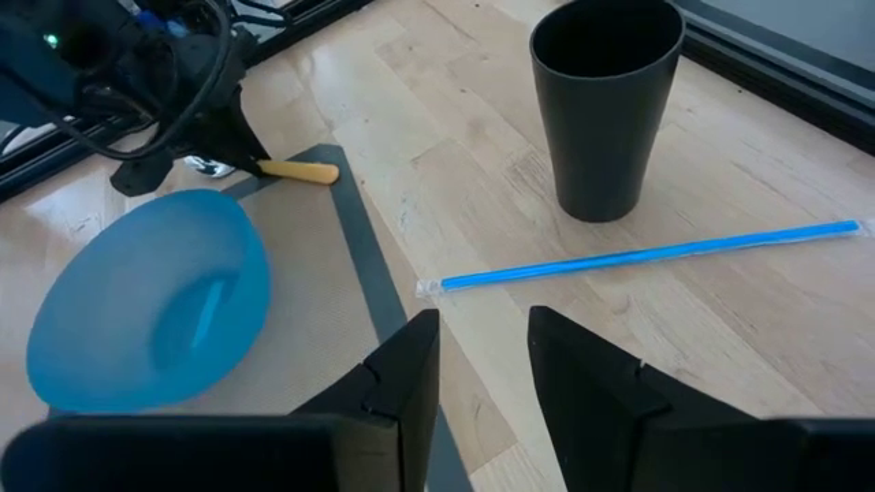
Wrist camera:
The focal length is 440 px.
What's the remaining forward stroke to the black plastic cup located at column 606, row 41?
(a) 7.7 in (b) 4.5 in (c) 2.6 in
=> a
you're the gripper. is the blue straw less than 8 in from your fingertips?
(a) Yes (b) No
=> b
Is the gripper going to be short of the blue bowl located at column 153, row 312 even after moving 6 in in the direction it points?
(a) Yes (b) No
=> a
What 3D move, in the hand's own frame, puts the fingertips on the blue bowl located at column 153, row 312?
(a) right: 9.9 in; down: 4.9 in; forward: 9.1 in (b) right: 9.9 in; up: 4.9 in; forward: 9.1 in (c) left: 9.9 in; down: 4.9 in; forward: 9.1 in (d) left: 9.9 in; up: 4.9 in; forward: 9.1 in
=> c
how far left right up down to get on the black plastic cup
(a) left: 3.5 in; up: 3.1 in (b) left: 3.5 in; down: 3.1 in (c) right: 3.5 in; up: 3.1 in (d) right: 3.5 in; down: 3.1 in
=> c
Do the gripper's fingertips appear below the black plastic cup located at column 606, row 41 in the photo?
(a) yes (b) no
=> a
